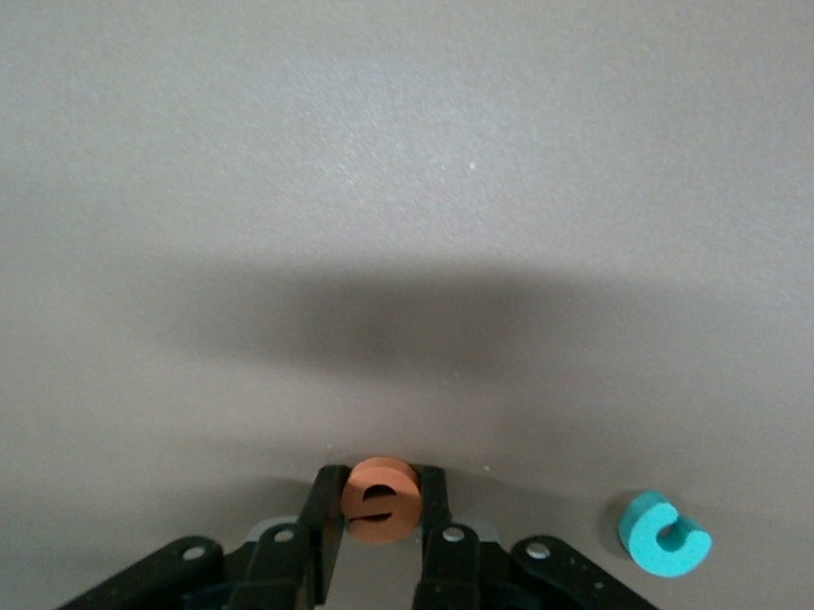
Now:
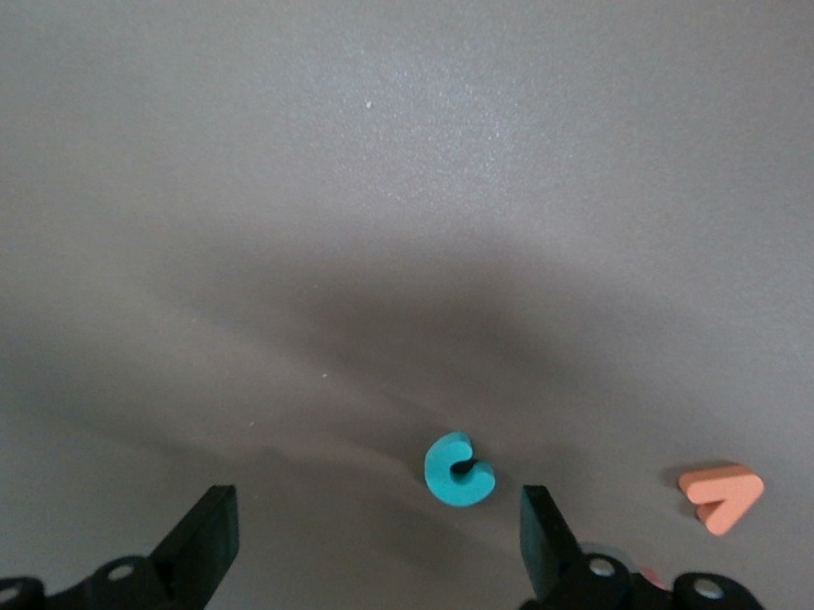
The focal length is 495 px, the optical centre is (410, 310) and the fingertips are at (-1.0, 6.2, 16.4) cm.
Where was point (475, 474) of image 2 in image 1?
[685, 536]
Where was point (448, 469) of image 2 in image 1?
[654, 537]
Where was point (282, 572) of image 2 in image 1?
out of view
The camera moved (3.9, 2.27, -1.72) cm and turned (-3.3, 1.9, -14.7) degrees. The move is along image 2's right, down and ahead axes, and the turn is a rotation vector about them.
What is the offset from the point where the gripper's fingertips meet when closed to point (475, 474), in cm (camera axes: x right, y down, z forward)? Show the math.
Match in image 1: (685, 536)
Lens distortion: small
With the camera's turn undone = (685, 536) rotated by (3.3, -1.9, 14.7) degrees = (597, 557)
Disparity in x = 597 - 475 = 122 px
Pixels from centre = 597 - 410 = 187 px
Depth = (focal length · move right - pixels from centre · move ahead) / disparity = (495 · 3.9 - 187 · (-1.72)) / 122 = (1930.5 - (-321.64)) / 122 = 2252.14 / 122 = 18.5 cm
Right of the camera = (x - centre x) · depth / focal length = (475 - 410) · 18.5 / 495 = 2.4 cm
Down from the camera = (y - centre y) · depth / focal length = (474 - 310) · 18.5 / 495 = 6.1 cm
Offset = (right, down, depth) - fingertips = (2.4, 6.1, 18.5) - (-1.0, 6.2, 16.4) = (3.4, -0.1, 2.1) cm
Between the fingers? no
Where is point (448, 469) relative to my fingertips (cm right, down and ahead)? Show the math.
Match in image 1: (654, 537)
Lens distortion: small
With the camera's turn undone = (654, 537) rotated by (3.3, -1.9, 14.7) degrees = (569, 551)
Disparity in x = 569 - 448 = 121 px
Pixels from centre = 569 - 410 = 159 px
Depth = (focal length · move right - pixels from centre · move ahead) / disparity = (495 · 3.9 - 159 · (-1.72)) / 121 = (1930.5 - (-273.48)) / 121 = 2203.98 / 121 = 18.2 cm
Right of the camera = (x - centre x) · depth / focal length = (448 - 410) · 18.2 / 495 = 1.4 cm
Down from the camera = (y - centre y) · depth / focal length = (469 - 310) · 18.2 / 495 = 5.8 cm
Offset = (right, down, depth) - fingertips = (1.4, 5.8, 18.2) - (-1.0, 6.2, 16.4) = (2.4, -0.4, 1.8) cm
Between the fingers? no
